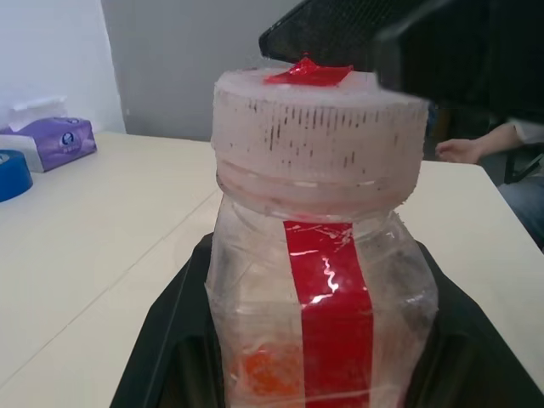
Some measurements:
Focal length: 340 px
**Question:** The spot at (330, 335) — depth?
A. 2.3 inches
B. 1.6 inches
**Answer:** A.

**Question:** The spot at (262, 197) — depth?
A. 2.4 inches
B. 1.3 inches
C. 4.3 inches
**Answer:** A.

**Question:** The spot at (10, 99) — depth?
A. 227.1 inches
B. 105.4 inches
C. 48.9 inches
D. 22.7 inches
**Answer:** D.

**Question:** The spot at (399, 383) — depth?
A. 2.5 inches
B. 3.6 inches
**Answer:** A.

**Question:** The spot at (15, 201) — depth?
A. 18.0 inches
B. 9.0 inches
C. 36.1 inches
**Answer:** A.

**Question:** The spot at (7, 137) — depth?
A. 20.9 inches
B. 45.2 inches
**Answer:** A.

